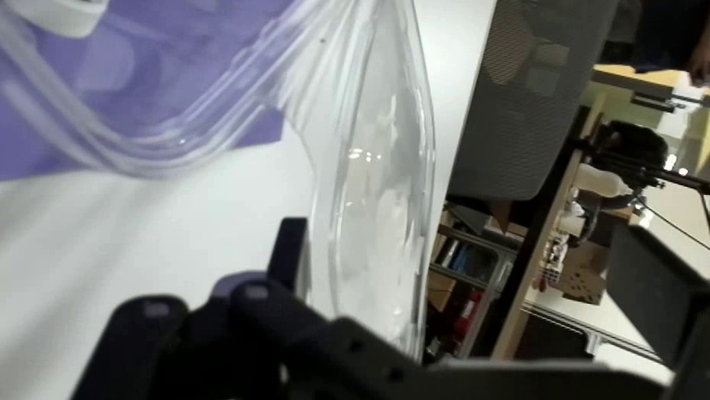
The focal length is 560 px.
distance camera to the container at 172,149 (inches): 8.0
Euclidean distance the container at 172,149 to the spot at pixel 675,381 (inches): 6.7
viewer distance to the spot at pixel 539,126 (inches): 26.1
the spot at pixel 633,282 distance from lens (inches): 5.8
